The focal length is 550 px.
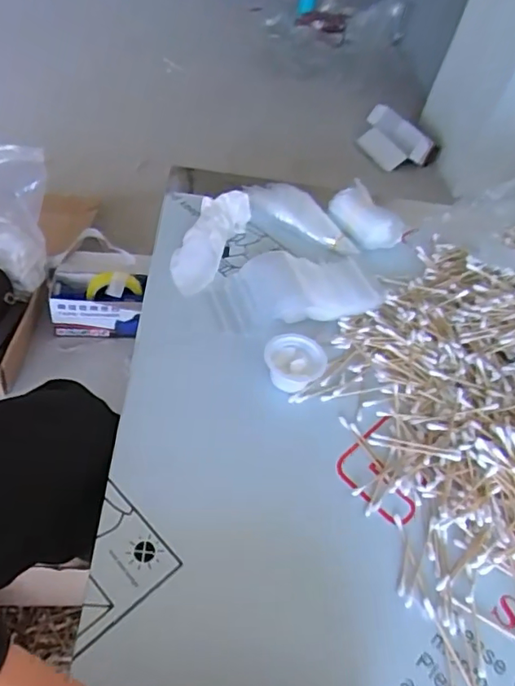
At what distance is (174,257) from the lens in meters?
0.555

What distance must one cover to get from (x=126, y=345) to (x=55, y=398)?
66.9 centimetres

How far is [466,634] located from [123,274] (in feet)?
2.744

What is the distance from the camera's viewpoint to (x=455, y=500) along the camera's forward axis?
16.57 inches

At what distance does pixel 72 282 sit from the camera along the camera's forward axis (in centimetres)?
103.7

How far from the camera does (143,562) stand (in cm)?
36.7

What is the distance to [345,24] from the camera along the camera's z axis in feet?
7.548

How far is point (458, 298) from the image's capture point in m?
0.559

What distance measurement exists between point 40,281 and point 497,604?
918mm

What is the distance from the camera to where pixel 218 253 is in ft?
1.883

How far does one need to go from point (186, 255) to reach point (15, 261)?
0.545 m

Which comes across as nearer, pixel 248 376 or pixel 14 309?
pixel 248 376

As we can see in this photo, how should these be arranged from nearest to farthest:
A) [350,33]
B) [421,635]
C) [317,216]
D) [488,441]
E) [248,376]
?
1. [421,635]
2. [488,441]
3. [248,376]
4. [317,216]
5. [350,33]

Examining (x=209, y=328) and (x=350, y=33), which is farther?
(x=350, y=33)

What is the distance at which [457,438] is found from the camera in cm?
44.7

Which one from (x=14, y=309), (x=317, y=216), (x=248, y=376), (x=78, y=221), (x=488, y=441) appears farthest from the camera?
(x=78, y=221)

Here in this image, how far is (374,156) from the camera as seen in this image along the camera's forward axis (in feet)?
5.693

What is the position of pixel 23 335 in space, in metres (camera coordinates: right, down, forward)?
(-0.435, -0.014, 1.015)

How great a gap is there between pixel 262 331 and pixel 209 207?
170 mm

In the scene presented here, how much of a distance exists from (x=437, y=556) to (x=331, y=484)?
9.1 cm

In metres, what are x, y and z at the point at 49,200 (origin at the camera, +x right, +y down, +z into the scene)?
(-0.500, -0.343, 1.313)

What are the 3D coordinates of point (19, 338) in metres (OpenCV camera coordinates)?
(-0.439, -0.008, 1.007)
